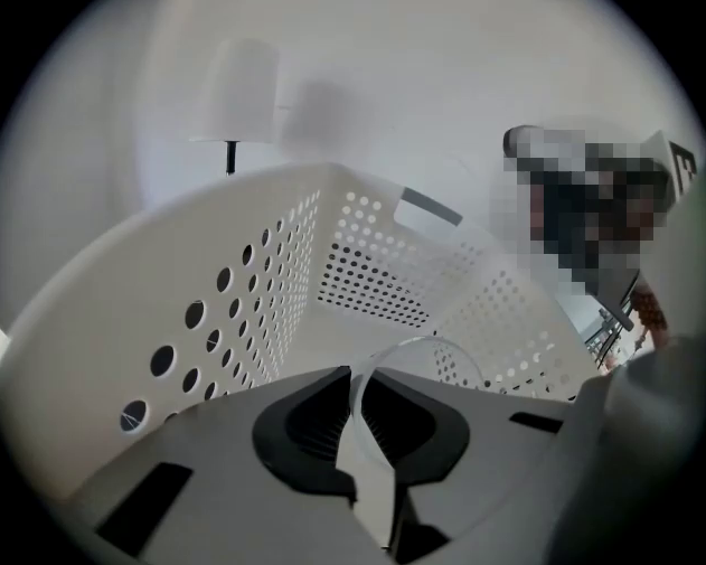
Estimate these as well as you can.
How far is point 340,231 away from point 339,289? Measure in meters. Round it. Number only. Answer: 0.09
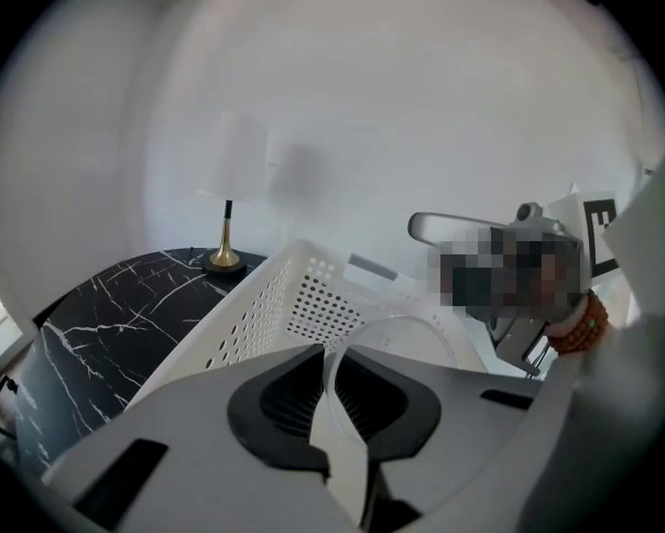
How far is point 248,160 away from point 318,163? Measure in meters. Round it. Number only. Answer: 0.19
